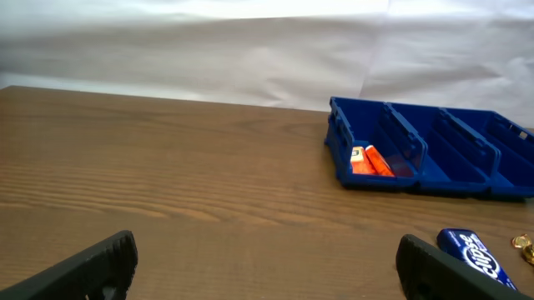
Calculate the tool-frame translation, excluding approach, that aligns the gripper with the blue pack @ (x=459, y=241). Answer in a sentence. Go 20.5 cm right and 14.4 cm down.
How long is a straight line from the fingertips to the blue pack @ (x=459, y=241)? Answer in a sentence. I'd put it at 29.7 cm.
